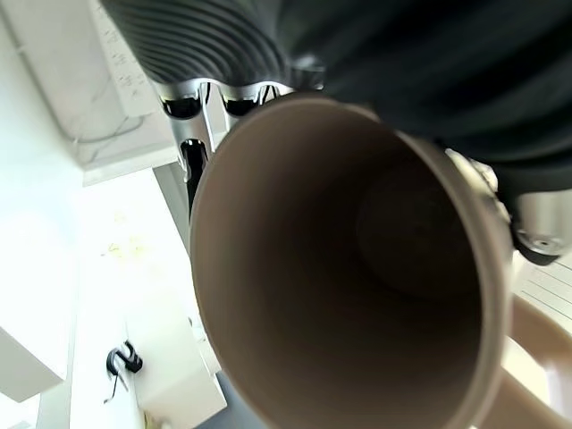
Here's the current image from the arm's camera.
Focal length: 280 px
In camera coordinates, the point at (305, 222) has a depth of fifteen centimetres.
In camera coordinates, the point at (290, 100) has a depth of eight centimetres.
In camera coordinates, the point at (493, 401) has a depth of thirteen centimetres.
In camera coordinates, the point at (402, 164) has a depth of sixteen centimetres.
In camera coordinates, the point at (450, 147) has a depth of seven centimetres.
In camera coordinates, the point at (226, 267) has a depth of twelve centimetres.
